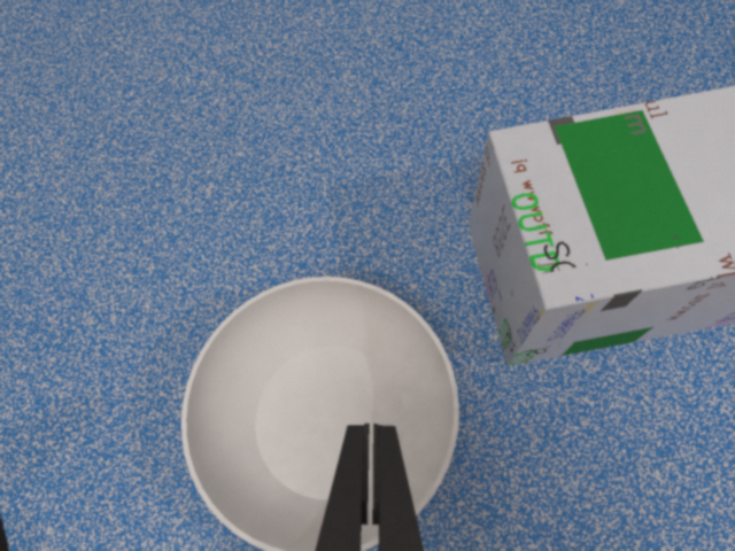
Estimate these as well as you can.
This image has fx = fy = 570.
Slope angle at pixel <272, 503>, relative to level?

approximately 48 degrees

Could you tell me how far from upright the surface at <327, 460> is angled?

approximately 90 degrees

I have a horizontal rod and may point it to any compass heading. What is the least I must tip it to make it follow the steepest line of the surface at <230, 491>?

approximately 64 degrees

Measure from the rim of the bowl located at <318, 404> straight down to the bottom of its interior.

approximately 4.7cm

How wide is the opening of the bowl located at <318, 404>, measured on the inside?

approximately 13.8cm

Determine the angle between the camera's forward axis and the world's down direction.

approximately 23 degrees

